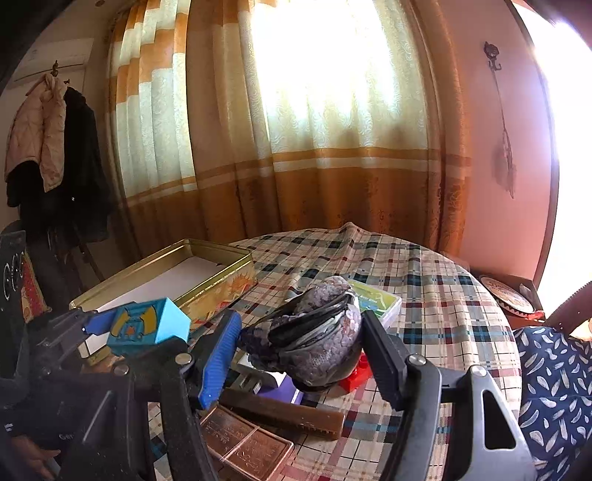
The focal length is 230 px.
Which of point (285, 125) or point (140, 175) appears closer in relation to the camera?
point (285, 125)

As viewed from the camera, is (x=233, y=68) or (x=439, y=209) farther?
(x=233, y=68)

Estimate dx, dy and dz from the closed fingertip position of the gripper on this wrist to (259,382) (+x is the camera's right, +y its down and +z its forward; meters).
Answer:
(-0.032, 0.062, 0.025)

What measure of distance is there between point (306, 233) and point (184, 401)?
46.8 cm

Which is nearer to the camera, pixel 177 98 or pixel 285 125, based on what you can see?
pixel 285 125

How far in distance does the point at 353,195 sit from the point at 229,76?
669 mm

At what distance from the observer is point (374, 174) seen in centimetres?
61.5

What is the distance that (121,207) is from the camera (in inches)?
47.85

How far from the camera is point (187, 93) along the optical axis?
0.633 meters

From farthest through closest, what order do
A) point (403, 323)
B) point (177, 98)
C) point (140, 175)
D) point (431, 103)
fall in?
point (140, 175) → point (177, 98) → point (431, 103) → point (403, 323)

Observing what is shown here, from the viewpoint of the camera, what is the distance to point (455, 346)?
0.173m

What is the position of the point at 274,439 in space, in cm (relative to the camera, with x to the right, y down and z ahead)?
(-1.7, 13.1, 12.2)

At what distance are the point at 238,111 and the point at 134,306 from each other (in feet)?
2.667

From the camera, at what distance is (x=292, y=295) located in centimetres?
30.8

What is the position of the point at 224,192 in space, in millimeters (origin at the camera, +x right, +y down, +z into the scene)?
(-283, -237, 810)

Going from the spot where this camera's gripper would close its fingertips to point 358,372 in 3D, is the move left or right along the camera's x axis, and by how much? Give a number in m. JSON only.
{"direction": "right", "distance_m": 0.048}

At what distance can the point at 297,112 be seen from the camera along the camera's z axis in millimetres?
654

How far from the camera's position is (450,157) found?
0.475m

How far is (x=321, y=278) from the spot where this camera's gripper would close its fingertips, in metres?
0.220

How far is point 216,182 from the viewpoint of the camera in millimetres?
783

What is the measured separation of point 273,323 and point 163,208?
3.995 feet

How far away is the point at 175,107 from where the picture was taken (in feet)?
2.532

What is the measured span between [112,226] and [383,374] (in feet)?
6.439

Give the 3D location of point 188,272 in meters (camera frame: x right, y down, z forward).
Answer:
(-0.202, 0.033, 0.383)

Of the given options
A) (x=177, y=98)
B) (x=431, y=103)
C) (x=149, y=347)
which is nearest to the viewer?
(x=149, y=347)

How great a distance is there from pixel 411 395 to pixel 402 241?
39.8cm

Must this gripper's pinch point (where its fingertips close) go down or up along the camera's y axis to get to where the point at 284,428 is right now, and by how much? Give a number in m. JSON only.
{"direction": "down", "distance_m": 0.096}
